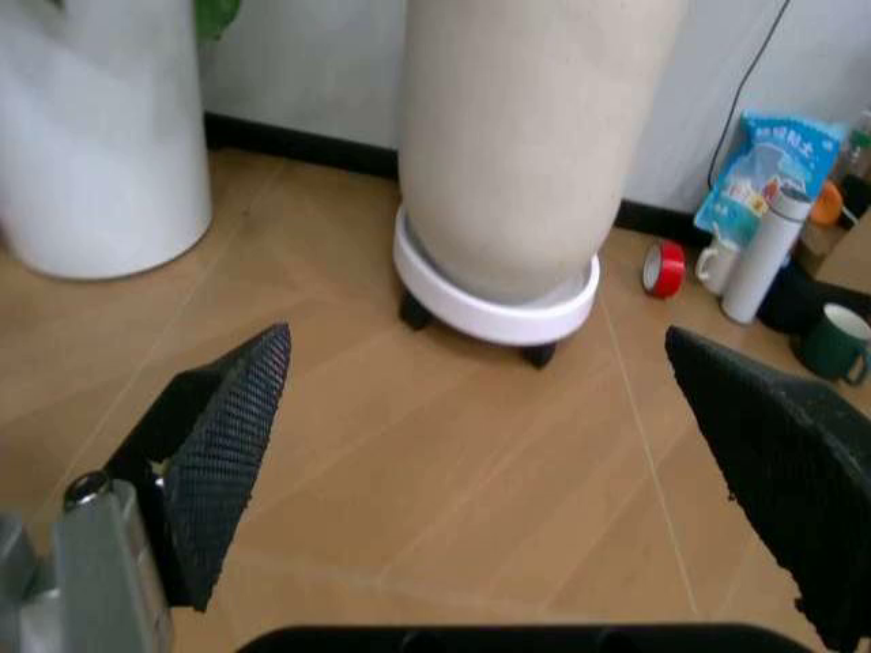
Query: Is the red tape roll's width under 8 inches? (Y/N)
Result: Y
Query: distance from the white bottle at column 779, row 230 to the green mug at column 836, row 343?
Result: approximately 7.9 inches
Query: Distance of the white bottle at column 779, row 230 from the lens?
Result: approximately 35.3 inches
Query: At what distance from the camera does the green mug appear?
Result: approximately 34.4 inches
